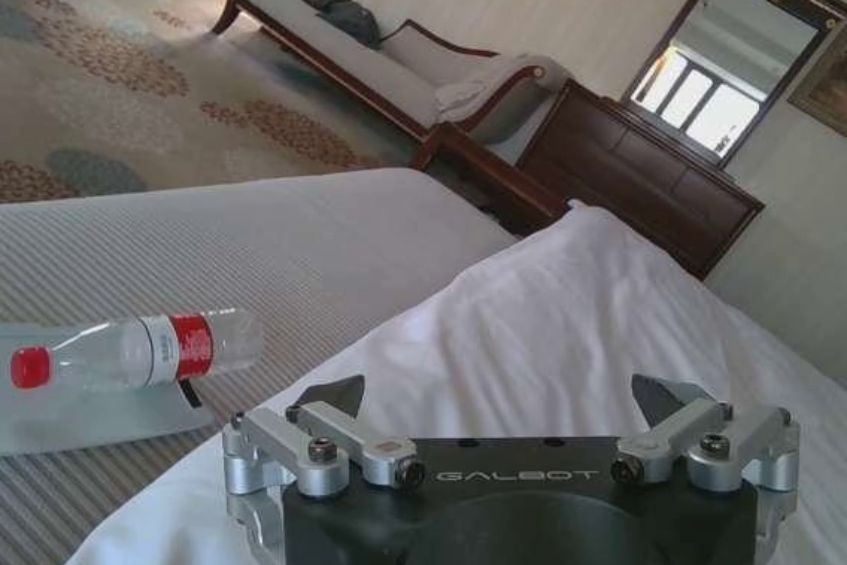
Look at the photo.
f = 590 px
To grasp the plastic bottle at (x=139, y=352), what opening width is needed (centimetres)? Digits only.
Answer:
5.9
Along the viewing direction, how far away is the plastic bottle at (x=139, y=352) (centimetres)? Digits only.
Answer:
50.4
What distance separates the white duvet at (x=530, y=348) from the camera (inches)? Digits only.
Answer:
25.4
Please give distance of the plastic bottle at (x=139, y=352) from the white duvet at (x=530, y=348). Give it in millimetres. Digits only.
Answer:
379
